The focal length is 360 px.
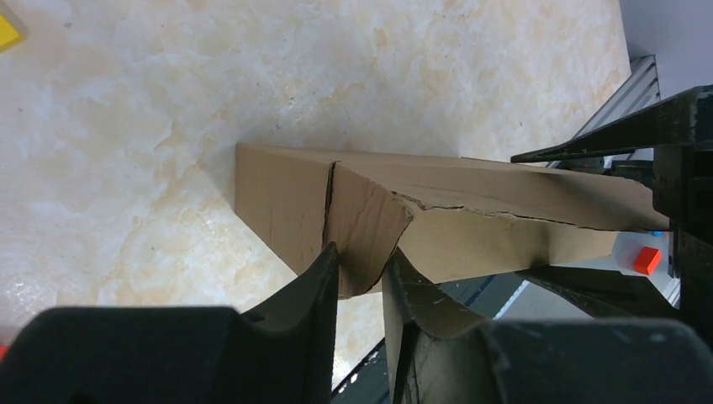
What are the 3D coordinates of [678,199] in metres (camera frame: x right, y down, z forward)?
(0.159, -0.002, 0.181)

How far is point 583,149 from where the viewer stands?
199mm

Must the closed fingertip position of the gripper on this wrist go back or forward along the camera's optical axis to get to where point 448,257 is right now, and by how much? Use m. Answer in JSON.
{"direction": "forward", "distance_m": 0.047}

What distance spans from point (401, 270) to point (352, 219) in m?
0.044

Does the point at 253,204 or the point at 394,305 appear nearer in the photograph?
the point at 394,305

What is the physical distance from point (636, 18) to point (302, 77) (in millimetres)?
620

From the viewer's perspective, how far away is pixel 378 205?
131 millimetres

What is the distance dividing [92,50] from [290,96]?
0.144 meters

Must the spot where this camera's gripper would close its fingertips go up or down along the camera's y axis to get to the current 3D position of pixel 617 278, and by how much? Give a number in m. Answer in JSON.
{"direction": "down", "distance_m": 0.027}

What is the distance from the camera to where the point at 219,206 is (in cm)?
30.9

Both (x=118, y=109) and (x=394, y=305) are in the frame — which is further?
(x=118, y=109)

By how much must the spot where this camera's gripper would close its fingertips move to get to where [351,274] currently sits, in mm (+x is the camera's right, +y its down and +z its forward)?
(-4, 10, -2)

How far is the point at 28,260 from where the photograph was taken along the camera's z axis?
24.9cm

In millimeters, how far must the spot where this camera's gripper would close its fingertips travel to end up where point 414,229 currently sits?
40

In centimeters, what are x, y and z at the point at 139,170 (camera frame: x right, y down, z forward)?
(-16.9, -2.4, 27.5)

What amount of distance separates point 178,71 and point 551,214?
0.276m

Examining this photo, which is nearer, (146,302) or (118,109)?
(118,109)

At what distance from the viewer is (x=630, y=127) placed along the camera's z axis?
172 millimetres

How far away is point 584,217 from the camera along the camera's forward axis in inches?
7.50

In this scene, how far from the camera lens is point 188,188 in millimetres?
294

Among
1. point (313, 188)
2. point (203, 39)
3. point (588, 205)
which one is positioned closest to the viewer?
point (313, 188)

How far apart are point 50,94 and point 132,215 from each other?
96 mm

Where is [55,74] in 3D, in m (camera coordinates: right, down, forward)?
(-0.206, -0.086, 0.241)

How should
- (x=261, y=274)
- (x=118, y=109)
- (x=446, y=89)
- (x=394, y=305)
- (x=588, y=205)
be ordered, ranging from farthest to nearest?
1. (x=446, y=89)
2. (x=261, y=274)
3. (x=118, y=109)
4. (x=588, y=205)
5. (x=394, y=305)

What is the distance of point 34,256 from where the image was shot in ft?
0.822

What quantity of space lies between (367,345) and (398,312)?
1.202 feet

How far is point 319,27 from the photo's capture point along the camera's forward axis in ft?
1.076
